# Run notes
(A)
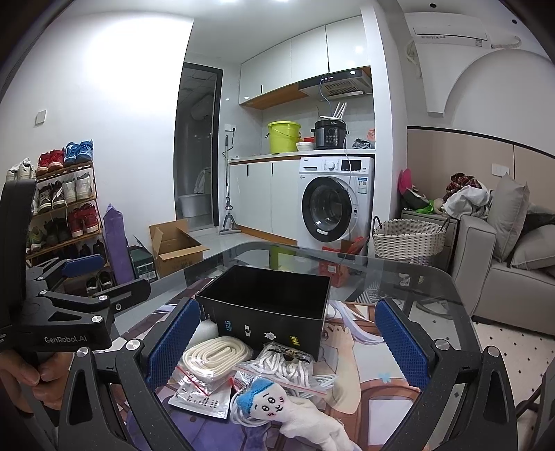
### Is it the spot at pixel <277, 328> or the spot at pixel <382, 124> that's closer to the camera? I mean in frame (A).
The spot at pixel <277, 328>

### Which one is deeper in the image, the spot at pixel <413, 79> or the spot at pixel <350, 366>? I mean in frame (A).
The spot at pixel <413, 79>

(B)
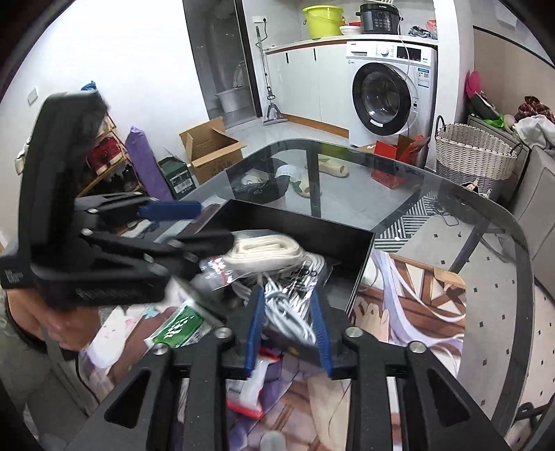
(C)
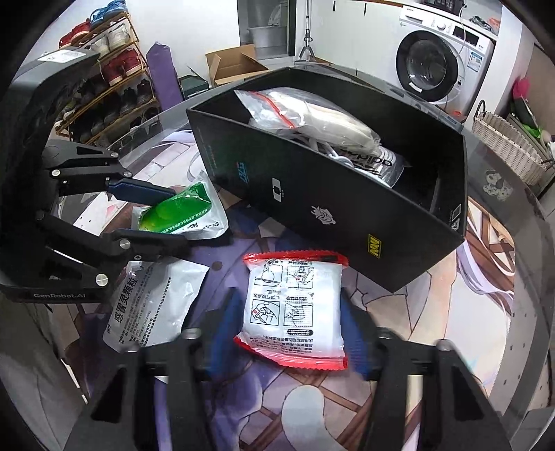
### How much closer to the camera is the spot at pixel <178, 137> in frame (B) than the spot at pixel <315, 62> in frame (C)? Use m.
0.395 meters

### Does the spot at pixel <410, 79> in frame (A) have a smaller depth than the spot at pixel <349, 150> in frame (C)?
No

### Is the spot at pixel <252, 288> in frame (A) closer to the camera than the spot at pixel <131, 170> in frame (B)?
Yes

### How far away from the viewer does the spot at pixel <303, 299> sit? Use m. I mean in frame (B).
0.198 meters

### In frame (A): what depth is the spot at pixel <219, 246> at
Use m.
2.090 meters

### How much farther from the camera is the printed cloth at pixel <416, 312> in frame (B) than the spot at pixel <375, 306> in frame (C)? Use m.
0.070 meters

